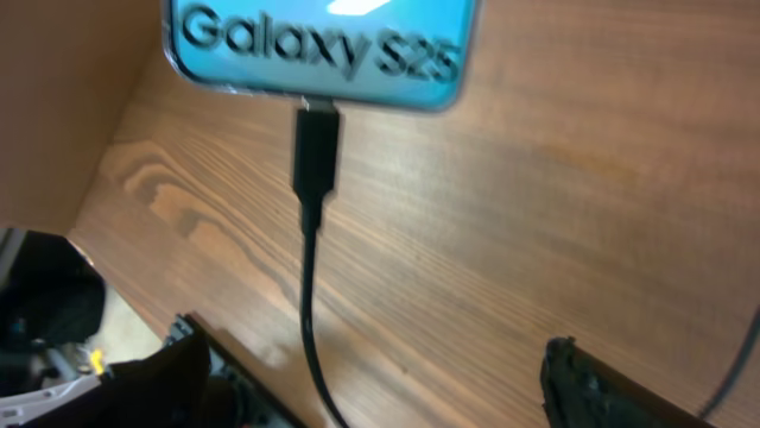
Operator: What planar move lines the claw up with the phone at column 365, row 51, no forward motion, in centimetres?
Robot: 0.2 cm left, 6.8 cm up.
Operator: Forward gap along the tool axis between gripper tips and the phone, in centimetres?
Robot: 2.0 cm.
